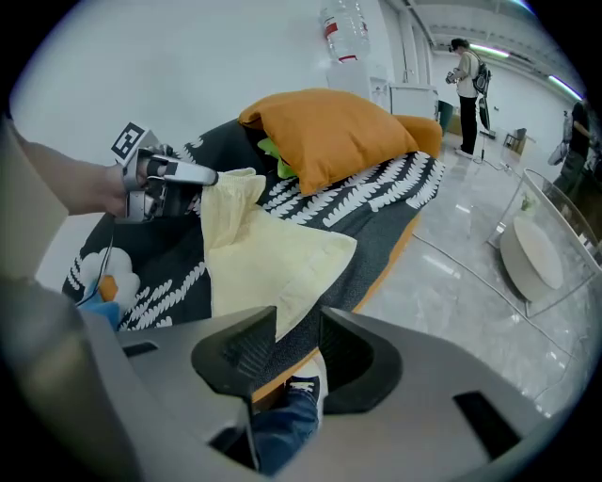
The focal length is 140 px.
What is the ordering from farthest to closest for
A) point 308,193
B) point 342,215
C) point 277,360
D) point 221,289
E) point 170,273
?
point 170,273, point 342,215, point 308,193, point 221,289, point 277,360

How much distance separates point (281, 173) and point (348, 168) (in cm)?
20.0

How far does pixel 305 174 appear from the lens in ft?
0.807

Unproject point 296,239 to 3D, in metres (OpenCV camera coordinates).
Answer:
(-0.008, -0.002, 0.262)

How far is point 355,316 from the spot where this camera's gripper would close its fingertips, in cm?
4.8

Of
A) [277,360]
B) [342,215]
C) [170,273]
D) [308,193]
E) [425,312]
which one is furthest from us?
[425,312]

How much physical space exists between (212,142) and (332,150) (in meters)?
0.484

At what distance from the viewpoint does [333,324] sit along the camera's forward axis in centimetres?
8.5

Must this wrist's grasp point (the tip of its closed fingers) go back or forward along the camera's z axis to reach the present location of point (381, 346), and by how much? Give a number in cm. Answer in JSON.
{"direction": "back", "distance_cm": 5.5}

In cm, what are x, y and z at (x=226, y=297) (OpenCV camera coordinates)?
(-12.5, 9.4, 21.2)

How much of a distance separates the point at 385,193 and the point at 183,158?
0.666 meters

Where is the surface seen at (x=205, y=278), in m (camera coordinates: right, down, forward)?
(-0.224, 0.088, 0.292)

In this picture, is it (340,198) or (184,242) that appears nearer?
(340,198)

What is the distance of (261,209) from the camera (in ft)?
1.232

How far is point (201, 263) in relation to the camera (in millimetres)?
323

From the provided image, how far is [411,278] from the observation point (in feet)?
1.668

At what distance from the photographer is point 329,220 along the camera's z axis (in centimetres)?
30.5

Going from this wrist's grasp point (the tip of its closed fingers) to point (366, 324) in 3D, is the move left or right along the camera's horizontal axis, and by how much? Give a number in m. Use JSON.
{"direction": "right", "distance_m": 0.046}

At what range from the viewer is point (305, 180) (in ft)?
0.815

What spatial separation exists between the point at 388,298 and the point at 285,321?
48.5 cm

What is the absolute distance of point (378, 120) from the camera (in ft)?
0.888

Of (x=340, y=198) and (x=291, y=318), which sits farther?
(x=340, y=198)

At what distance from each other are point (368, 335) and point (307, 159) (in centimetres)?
26.5

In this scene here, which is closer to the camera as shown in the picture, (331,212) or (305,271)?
(305,271)

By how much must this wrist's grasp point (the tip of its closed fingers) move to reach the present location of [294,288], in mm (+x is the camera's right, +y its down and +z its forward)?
(-3, 21, 106)

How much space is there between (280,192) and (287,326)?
38.2 cm

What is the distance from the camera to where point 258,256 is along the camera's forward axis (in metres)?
0.258
